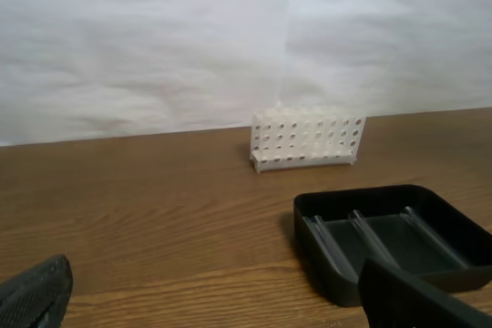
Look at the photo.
**Question:** How far does the hand have to reach forward to get level with the black tray @ (x=439, y=246)?
**Answer:** Around 197 mm.

**Question:** If you want to line up with the black tray @ (x=439, y=246), is it a left or a right move?
**Answer:** Right.

